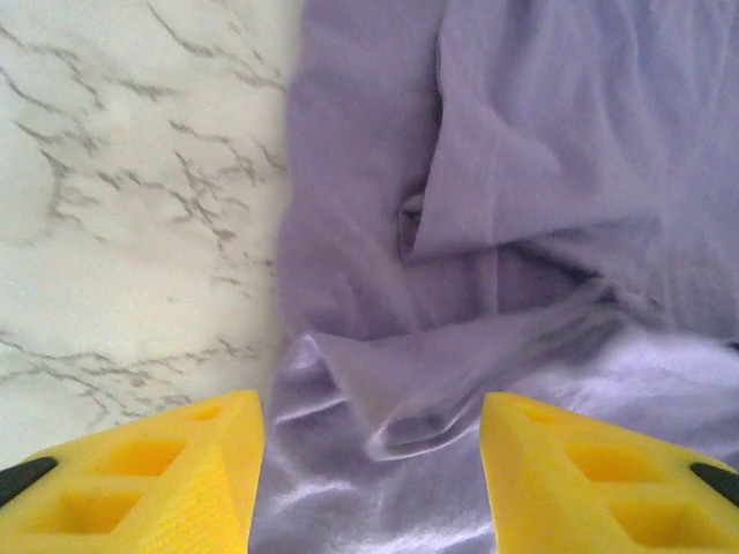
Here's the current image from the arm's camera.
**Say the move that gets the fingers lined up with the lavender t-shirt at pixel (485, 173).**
Right by 37 mm; up by 28 mm

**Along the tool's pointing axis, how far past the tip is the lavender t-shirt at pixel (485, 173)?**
80 mm

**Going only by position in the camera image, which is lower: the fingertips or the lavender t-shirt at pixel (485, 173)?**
The fingertips

